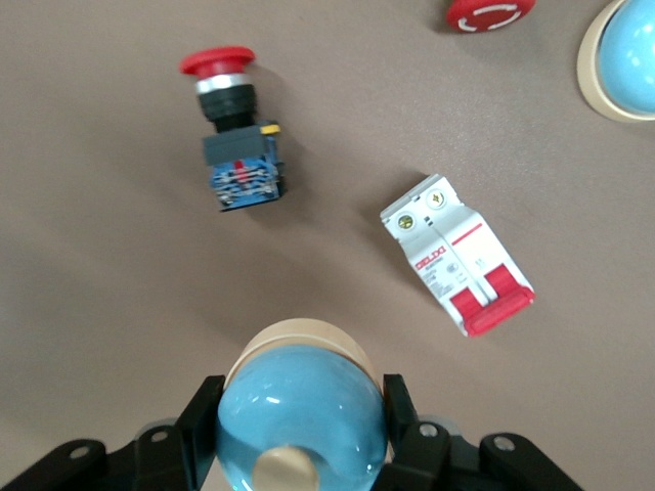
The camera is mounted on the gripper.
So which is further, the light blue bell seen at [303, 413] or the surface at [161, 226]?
the surface at [161, 226]
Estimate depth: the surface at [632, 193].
21.3 centimetres
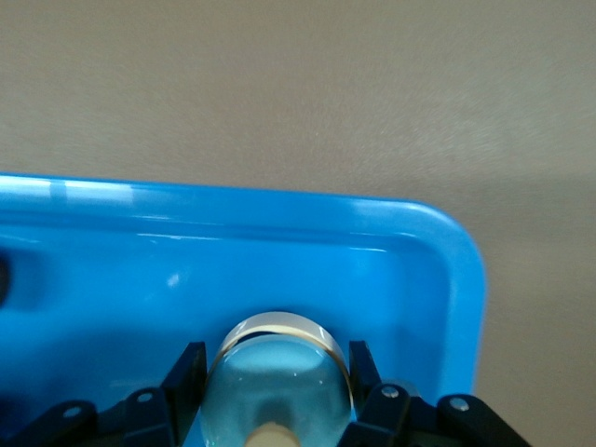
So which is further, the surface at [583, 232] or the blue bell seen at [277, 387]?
the surface at [583, 232]
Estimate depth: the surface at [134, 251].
16.5 centimetres
